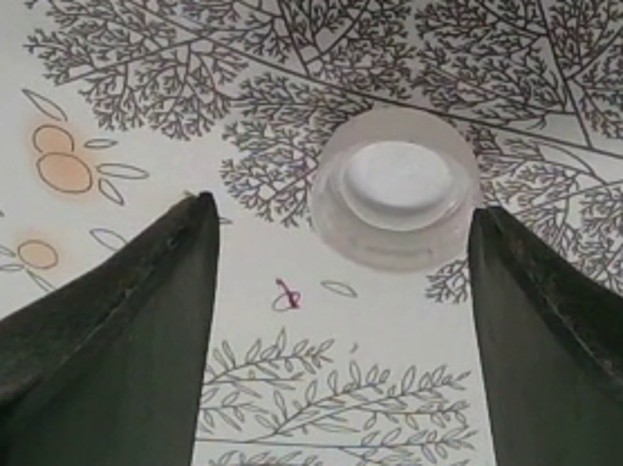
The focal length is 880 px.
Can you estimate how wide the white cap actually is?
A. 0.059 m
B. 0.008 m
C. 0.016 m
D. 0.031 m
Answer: D
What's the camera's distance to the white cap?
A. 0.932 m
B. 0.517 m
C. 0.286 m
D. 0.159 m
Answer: D
